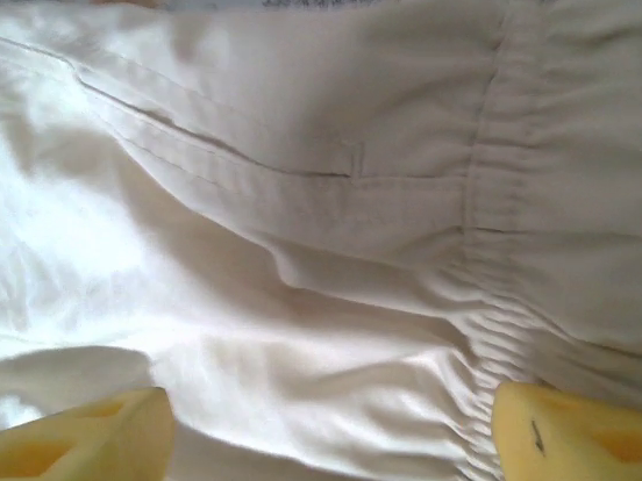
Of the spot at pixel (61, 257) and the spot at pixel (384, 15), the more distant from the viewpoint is the spot at pixel (61, 257).
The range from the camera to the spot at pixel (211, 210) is 13.3 centimeters.
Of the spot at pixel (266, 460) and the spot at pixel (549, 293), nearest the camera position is the spot at pixel (549, 293).
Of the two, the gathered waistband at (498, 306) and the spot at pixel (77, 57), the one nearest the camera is the gathered waistband at (498, 306).
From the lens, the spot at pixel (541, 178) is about 10.3 centimeters away.
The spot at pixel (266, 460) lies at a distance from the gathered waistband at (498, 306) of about 9.0 centimeters.
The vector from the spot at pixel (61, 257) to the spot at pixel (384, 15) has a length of 16.3 centimeters.
